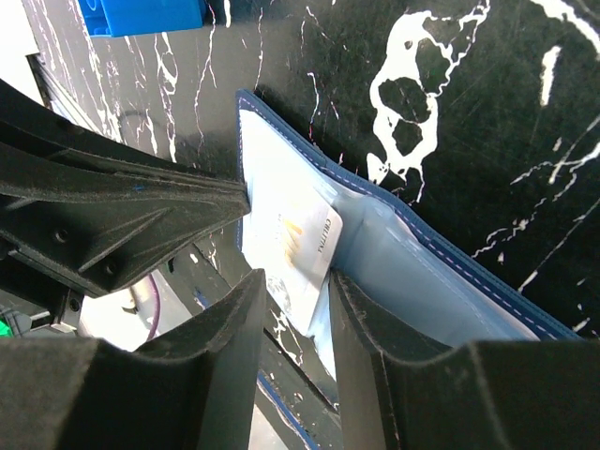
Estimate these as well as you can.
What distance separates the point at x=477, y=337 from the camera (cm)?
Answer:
About 10.1 cm
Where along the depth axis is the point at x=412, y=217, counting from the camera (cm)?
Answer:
About 11.3 cm
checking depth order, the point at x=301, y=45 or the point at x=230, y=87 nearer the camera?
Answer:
The point at x=301, y=45
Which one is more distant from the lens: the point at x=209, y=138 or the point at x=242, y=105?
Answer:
The point at x=209, y=138
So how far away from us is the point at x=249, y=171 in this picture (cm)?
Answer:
About 16.5 cm
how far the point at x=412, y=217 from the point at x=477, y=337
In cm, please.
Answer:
About 3.8 cm
